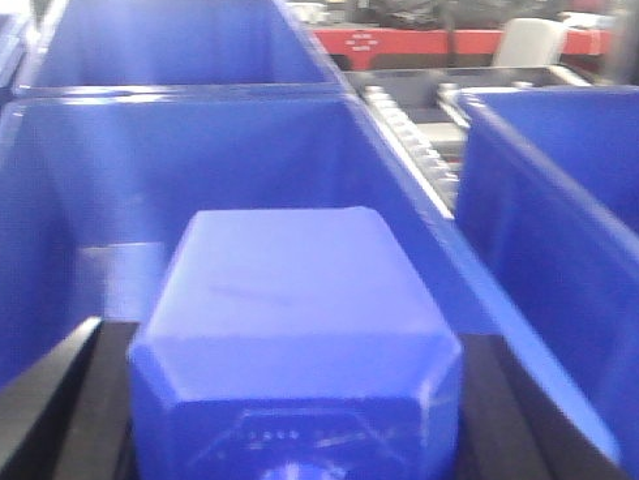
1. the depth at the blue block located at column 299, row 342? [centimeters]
8.4 centimeters
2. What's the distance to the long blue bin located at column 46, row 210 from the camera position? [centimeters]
61.6 centimeters
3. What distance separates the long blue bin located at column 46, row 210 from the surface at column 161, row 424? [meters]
0.595 meters
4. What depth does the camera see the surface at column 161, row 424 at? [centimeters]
7.8 centimeters
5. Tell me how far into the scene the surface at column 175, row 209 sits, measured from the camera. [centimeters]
68.0 centimeters
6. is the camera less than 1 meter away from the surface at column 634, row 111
Yes
